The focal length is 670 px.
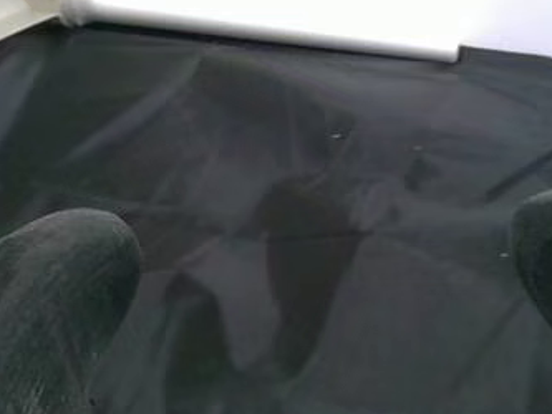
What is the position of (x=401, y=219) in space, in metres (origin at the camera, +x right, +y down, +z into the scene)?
(0.068, 0.006, 0.365)

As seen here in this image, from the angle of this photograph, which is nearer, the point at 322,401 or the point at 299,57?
the point at 322,401

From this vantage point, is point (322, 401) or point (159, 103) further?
point (159, 103)

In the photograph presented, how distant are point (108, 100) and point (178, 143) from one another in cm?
9.1

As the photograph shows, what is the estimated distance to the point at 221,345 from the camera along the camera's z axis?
275 millimetres

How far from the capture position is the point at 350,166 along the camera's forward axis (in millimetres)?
419

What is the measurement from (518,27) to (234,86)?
0.768ft

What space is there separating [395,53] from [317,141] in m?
0.17

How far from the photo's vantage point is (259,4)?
61.7 centimetres

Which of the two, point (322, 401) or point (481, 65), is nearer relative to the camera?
point (322, 401)

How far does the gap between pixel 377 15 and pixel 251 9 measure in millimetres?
122

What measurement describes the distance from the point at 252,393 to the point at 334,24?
415 millimetres

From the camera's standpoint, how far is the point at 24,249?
80mm

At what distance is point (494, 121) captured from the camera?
1.561 feet

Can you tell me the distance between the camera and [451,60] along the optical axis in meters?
0.56

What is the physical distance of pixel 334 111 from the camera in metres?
0.49

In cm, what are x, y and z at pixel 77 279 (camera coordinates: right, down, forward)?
(-2.4, 0.9, 8.1)

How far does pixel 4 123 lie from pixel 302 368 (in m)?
0.30

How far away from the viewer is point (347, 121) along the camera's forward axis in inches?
18.83

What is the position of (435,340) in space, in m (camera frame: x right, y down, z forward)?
(0.065, 0.054, 0.282)

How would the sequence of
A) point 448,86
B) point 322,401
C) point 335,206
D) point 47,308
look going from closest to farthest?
point 47,308
point 322,401
point 335,206
point 448,86

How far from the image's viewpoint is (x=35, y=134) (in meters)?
0.44

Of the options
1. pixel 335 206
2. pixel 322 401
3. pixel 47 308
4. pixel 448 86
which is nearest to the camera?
pixel 47 308
